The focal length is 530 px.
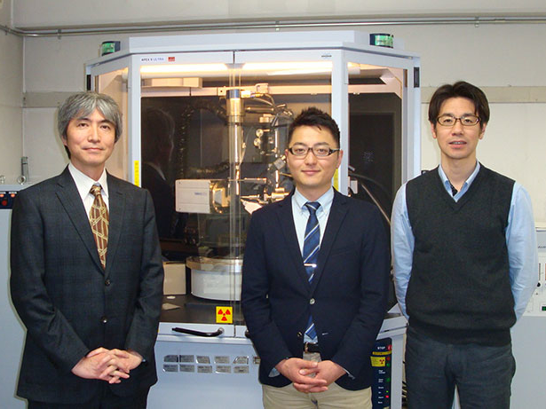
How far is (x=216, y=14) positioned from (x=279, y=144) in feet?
4.94

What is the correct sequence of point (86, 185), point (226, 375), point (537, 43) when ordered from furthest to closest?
point (537, 43) > point (226, 375) > point (86, 185)

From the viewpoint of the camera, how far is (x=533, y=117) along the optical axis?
3.42 m

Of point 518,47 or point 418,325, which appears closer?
point 418,325

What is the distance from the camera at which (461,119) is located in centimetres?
170

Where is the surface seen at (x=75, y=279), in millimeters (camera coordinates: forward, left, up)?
(1528, 569, -218)

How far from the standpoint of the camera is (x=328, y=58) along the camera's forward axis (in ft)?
7.07

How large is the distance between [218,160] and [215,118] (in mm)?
228

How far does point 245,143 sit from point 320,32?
58 cm

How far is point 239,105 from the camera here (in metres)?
2.39

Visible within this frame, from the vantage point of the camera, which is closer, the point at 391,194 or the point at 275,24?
the point at 391,194

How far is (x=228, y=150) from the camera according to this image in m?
2.39

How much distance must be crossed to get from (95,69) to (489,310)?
1995 millimetres

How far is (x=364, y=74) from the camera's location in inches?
94.0

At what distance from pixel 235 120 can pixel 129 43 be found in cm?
57

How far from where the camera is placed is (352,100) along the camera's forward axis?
7.94 ft

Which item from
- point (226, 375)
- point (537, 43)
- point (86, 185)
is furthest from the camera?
point (537, 43)

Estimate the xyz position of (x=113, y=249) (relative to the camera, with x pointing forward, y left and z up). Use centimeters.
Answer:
(158, 48, -13)

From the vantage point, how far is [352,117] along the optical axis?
244 centimetres

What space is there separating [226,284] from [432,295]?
1021 millimetres

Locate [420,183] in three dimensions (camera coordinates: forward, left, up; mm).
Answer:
(1782, -499, 72)

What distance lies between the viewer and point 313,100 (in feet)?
8.12

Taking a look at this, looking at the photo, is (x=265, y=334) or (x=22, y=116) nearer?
(x=265, y=334)
